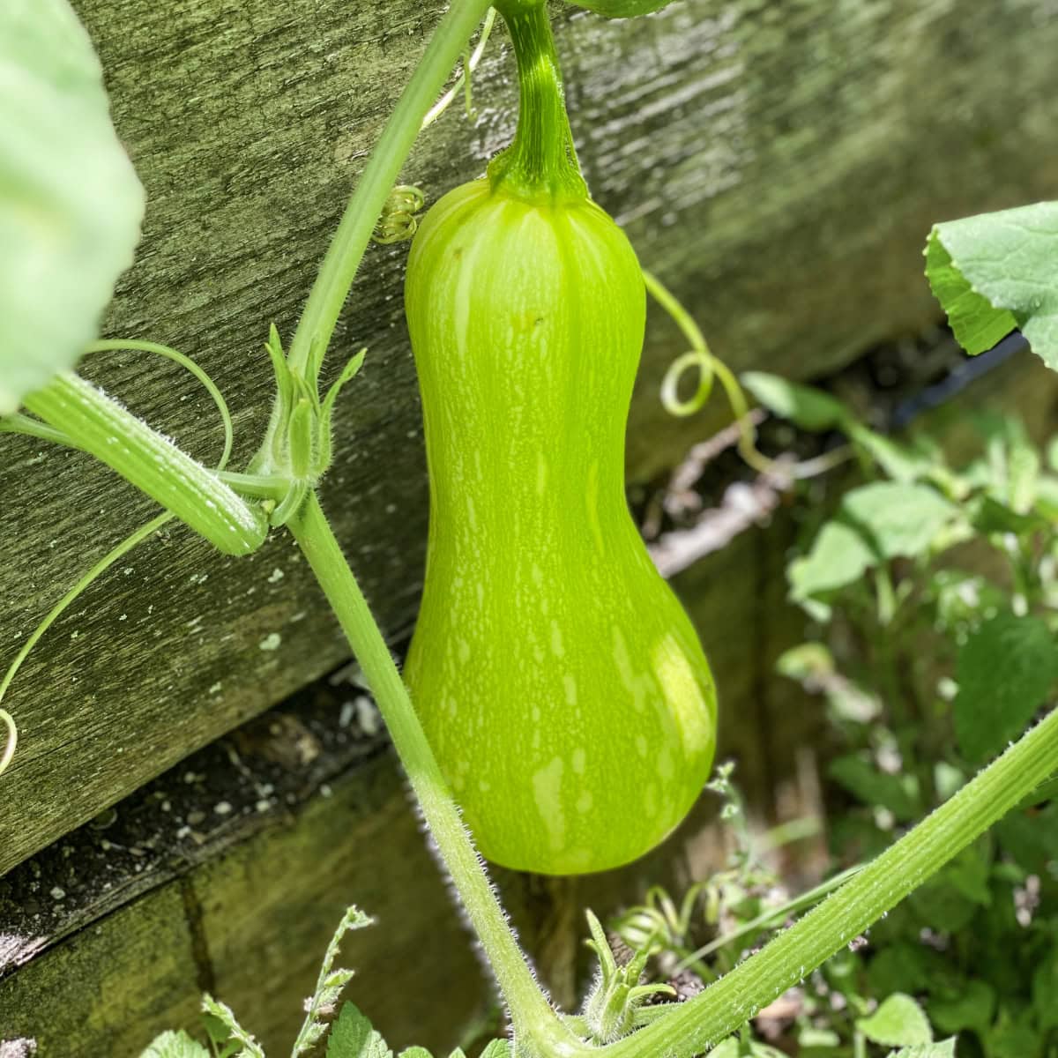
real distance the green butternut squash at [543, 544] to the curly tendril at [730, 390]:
0.204 m
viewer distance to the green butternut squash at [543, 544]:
0.557 m
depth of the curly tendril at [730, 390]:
0.739 m
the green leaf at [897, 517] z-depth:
0.680 m
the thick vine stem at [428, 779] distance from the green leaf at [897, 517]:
0.220 m
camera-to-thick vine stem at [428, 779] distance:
0.538 m
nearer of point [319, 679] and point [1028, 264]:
Point [1028, 264]
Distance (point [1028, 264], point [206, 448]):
0.231 m
